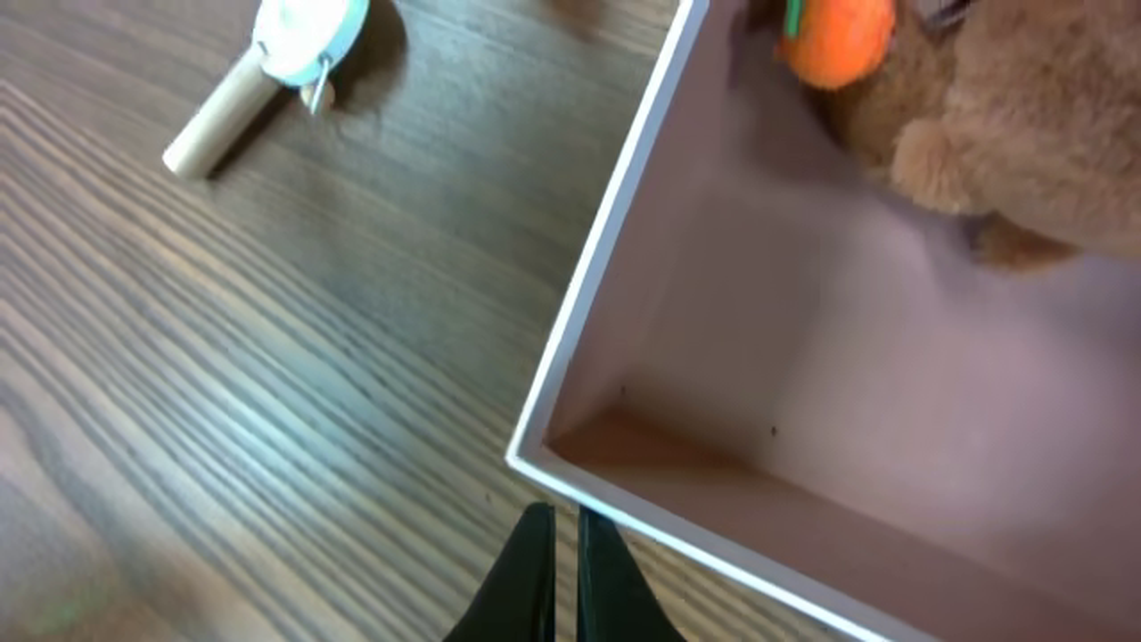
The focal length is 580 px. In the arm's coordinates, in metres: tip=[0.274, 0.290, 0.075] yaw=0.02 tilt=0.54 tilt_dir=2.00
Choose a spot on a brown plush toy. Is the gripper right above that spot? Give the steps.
Brown plush toy: pixel (1026, 107)
Where the gripper would land: (631, 447)
Offset right in the image ≈ 0.082 m
Offset up in the image ≈ 0.075 m
Image right, in the arm's axes = (cos(yaw), sin(yaw)) = (cos(0.02), sin(0.02)) = (1.000, 0.020)
Image up, in the arm's axes = (-sin(yaw), cos(yaw)) = (-0.020, 1.000)
Move = offset right × image right + offset up × image up = 0.082 × (1.000, 0.020) + 0.075 × (-0.020, 1.000) = (0.081, 0.077) m
New position = tip + move = (0.274, 0.290) + (0.081, 0.077) = (0.355, 0.367) m
Distance to move = √(0.081² + 0.077²) = 0.112 m
Lined up (within 0.02 m)? 0.112 ≥ 0.02, so no
